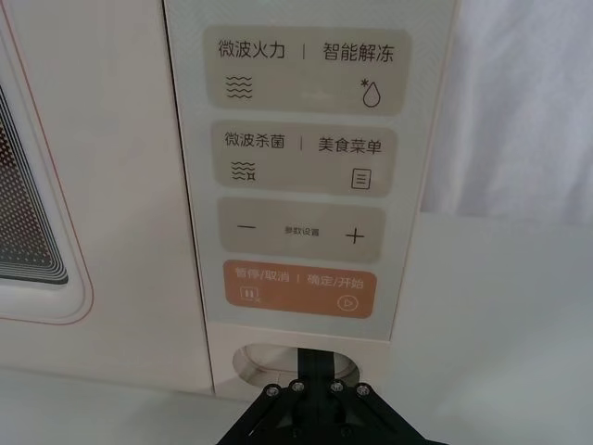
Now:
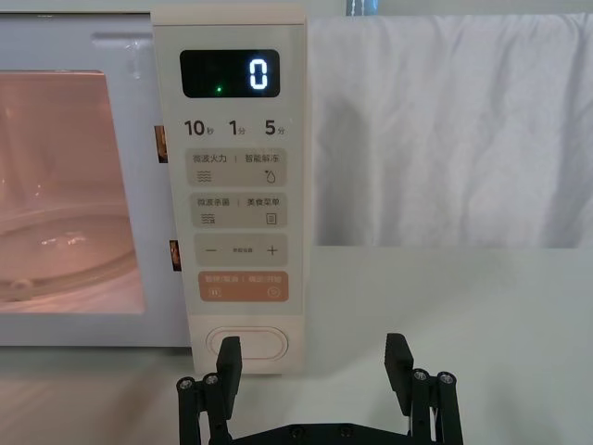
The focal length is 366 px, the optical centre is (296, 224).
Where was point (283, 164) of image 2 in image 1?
[402, 67]
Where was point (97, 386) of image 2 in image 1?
[86, 392]
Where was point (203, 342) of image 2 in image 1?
[228, 362]
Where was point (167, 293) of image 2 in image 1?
[174, 286]
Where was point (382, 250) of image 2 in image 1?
[470, 222]
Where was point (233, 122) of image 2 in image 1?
out of view
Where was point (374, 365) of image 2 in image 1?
[478, 405]
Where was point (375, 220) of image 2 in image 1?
[458, 180]
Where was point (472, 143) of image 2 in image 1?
out of view
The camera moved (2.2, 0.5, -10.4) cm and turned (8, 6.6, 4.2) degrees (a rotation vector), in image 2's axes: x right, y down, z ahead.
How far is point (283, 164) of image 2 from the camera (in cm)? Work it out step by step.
Match in image 1: (402, 67)
Lens distortion: small
With the camera's turn undone = (402, 67) rotated by (-8, -6.6, -4.2) degrees = (345, 122)
Shift in x = 345 - 283 = 62 px
Pixels from centre = 345 - 296 = 49 px
Depth = (focal length * move right - pixels from centre * move ahead) / shift = (366 * 2.2 - 49 * (-10.4)) / 62 = (805.2 - (-509.6)) / 62 = 1314.8 / 62 = 21.2 cm
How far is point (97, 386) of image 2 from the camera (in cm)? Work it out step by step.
Match in image 1: (86, 392)
Lens distortion: small
With the camera's turn undone = (86, 392) rotated by (-8, -6.6, -4.2) degrees = (21, 496)
Shift in y = 496 - 386 = 110 px
Pixels from centre = 496 - 224 = 272 px
Depth = (focal length * move down - pixels from centre * move ahead) / shift = (366 * 0.5 - 272 * (-10.4)) / 110 = (183 - (-2828.8)) / 110 = 3011.8 / 110 = 27.4 cm
